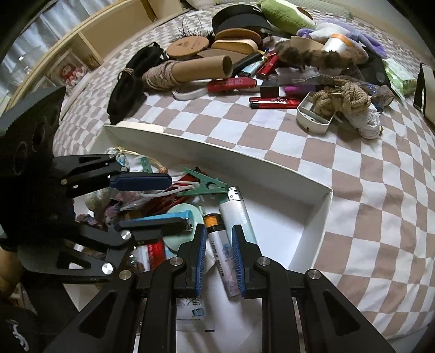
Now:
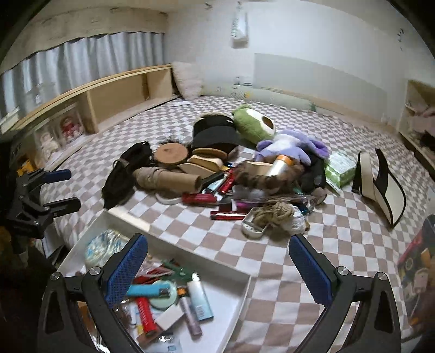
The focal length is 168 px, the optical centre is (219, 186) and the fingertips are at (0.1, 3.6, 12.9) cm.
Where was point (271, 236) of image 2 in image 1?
[338, 133]
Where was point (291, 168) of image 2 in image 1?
[354, 48]
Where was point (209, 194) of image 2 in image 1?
[245, 77]
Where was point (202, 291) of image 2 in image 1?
[245, 217]
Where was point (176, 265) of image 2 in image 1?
[202, 174]
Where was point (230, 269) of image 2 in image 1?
[292, 174]
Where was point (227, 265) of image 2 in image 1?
[286, 168]
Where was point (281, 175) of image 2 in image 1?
[343, 52]
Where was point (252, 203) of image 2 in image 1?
[308, 86]
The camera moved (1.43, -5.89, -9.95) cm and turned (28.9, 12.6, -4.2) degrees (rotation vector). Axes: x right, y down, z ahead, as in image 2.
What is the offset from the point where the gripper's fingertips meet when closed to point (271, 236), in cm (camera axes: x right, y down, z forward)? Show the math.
In image 1: (338, 133)
Lens distortion: too large to triangulate
Depth by eye ≈ 31.3 cm
Right of the camera ≈ 10.3 cm
Down from the camera ≈ 9.8 cm
Offset = (right, down, depth) - fingertips = (10.3, 9.8, 31.3) - (0.1, 3.6, 12.9) = (10.2, 6.2, 18.4) cm
Between the fingers? no
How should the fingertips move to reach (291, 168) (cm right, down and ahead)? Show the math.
In image 1: (354, 48)
Lens distortion: too large to triangulate
Depth by eye ≈ 33.5 cm
Right of the camera ≈ 15.5 cm
Down from the camera ≈ -3.9 cm
Offset = (right, down, depth) - fingertips = (15.5, -3.9, 33.5) - (0.1, 3.6, 12.9) = (15.4, -7.5, 20.6) cm
Between the fingers? no
